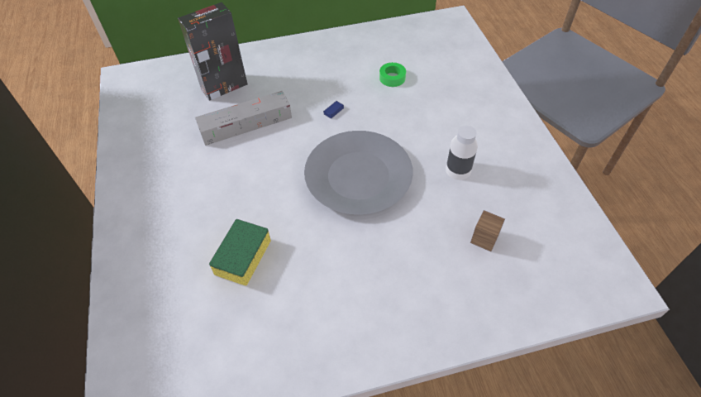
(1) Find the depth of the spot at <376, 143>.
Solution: 933 millimeters
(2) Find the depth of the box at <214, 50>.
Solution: 951 millimeters
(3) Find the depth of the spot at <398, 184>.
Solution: 875 millimeters
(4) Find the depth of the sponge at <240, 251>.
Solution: 776 millimeters
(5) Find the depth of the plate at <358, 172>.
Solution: 904 millimeters
